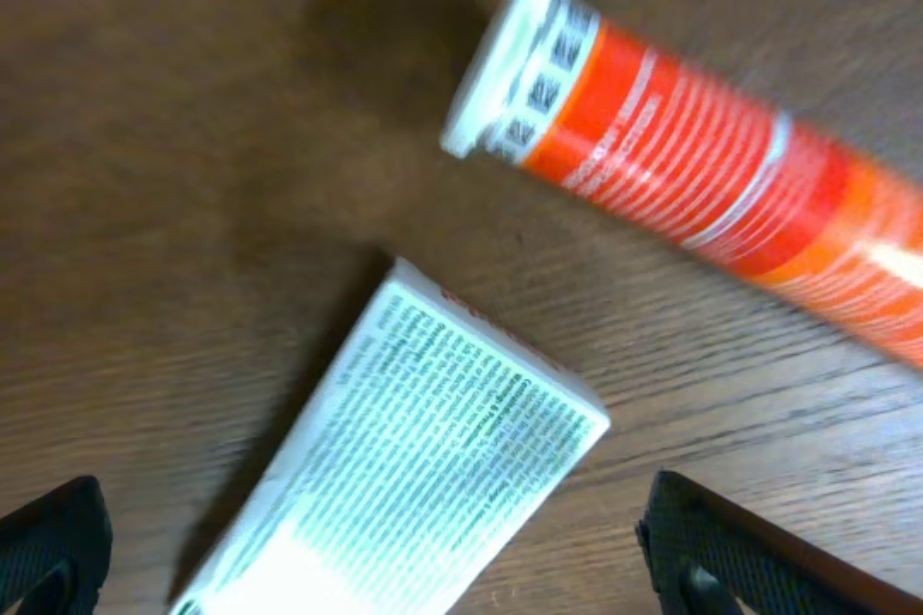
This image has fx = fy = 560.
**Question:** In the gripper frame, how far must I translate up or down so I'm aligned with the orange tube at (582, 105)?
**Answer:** 62 millimetres up

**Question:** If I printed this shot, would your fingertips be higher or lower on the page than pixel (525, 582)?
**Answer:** Higher

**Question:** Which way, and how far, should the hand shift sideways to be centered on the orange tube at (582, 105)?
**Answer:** 33 millimetres right

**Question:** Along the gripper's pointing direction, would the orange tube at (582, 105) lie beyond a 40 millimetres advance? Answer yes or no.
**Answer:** No

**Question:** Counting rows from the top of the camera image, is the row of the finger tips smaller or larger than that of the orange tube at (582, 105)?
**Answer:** Larger

